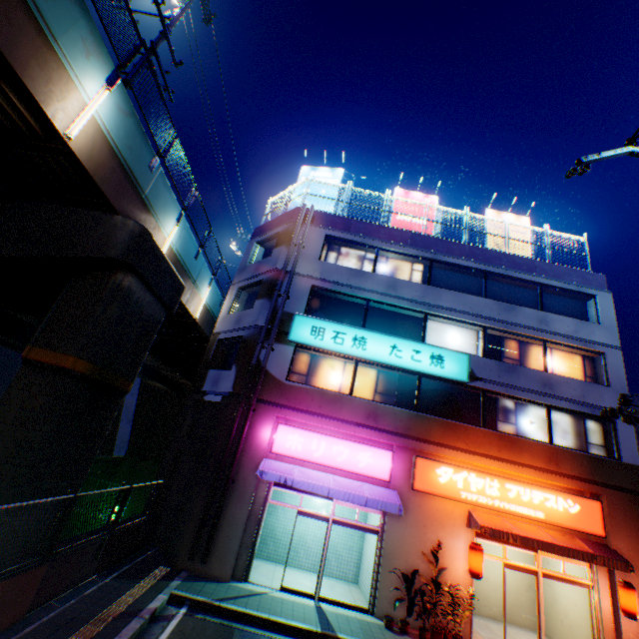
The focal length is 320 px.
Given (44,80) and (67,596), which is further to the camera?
(67,596)

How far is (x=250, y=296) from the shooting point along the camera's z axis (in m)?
16.9

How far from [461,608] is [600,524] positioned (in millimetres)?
6061

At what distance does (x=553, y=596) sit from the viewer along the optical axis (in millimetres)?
12711

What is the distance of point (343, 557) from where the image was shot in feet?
44.4

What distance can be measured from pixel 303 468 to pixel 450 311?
9400 millimetres

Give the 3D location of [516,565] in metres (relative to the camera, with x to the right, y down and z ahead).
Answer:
(7.01, 8.74, 11.35)

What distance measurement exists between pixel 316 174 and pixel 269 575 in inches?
791

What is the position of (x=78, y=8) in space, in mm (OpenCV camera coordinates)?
(-5191, -6696, 6879)

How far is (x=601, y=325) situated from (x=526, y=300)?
3.27 m

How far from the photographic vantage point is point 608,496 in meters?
12.0

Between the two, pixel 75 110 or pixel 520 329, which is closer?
pixel 75 110

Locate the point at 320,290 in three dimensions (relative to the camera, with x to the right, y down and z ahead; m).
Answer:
(0.07, -1.40, 15.17)

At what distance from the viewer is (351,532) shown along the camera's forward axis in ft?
45.6

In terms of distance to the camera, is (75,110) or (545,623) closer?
(75,110)

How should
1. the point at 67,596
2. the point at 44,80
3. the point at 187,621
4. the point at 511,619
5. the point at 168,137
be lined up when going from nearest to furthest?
the point at 44,80
the point at 67,596
the point at 187,621
the point at 168,137
the point at 511,619

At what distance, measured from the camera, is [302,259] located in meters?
15.4

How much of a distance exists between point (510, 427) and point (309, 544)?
32.4 ft

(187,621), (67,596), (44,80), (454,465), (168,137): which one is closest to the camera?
(44,80)

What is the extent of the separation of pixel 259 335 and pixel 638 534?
1597cm

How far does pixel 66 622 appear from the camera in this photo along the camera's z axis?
256 inches

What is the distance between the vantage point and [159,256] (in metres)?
10.6

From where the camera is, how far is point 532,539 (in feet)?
35.4
